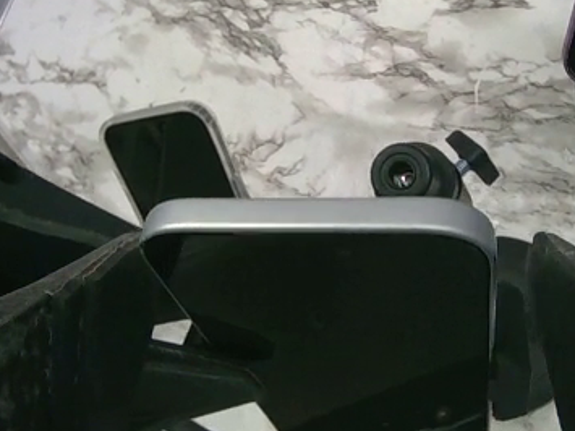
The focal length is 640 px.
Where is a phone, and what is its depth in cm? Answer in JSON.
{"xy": [353, 302], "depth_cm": 14.0}
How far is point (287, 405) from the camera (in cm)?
18.6
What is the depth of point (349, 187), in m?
0.482
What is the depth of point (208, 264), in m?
0.133
